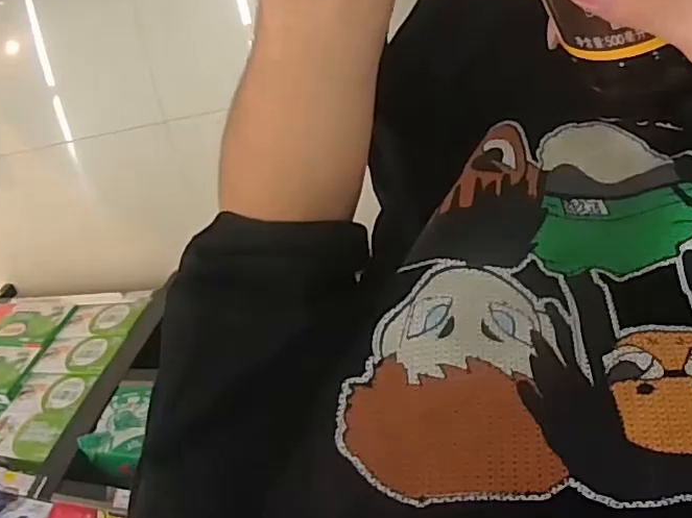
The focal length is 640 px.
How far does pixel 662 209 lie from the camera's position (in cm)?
28.6

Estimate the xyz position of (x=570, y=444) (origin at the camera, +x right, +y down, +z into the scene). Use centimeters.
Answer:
(7.6, 7.0, 21.6)

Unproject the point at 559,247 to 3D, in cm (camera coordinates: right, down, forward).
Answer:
(9.9, -0.4, 29.0)

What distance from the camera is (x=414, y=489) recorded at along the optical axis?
22.4 cm

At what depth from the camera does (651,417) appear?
21.0 cm

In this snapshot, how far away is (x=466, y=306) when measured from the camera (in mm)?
274

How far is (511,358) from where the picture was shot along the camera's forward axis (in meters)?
0.25

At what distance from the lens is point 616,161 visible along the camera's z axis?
0.33 m

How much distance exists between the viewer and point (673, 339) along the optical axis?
235mm

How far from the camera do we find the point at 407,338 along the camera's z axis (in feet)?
0.89

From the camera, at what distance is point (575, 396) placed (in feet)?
0.76
